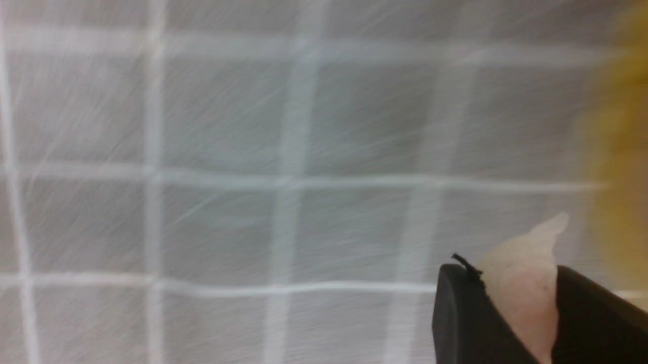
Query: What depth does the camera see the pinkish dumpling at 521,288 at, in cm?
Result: 11.6 cm
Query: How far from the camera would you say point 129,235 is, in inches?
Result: 6.5 in
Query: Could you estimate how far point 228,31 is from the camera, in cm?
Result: 14.2 cm
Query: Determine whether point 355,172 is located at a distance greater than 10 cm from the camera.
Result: Yes
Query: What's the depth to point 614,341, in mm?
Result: 86 mm
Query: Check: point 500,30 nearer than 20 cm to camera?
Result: Yes
